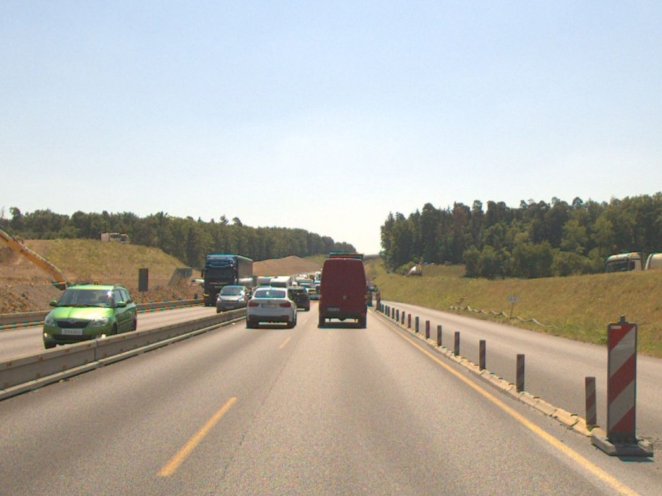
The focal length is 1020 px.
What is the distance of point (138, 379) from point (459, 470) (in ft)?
31.2

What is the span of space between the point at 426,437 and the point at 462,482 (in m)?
2.29

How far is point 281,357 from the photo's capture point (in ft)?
74.3

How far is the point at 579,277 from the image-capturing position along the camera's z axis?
60.3 meters

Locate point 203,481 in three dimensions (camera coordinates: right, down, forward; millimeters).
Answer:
(-1017, 1778, 8114)

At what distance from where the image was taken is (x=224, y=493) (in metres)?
7.70

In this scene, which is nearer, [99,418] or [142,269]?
[99,418]

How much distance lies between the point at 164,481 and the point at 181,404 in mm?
5406

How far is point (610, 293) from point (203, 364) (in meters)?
33.2

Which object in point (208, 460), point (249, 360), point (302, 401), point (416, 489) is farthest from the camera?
point (249, 360)

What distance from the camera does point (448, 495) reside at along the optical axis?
7599 mm

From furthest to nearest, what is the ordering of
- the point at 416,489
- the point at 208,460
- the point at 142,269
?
the point at 142,269 → the point at 208,460 → the point at 416,489

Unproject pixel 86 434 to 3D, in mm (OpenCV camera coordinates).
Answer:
(-2573, 1874, 10741)

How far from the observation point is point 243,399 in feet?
46.3

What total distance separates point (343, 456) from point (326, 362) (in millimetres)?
12163

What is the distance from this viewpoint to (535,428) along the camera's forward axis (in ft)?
37.0

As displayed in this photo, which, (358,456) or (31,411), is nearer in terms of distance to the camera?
(358,456)

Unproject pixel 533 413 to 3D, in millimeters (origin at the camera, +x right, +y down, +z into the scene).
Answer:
(2549, 1984, 12643)

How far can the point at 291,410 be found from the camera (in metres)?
13.0

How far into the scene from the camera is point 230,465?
884 centimetres

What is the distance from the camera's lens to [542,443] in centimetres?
1015

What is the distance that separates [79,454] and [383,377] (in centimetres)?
902

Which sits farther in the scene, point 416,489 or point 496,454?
point 496,454
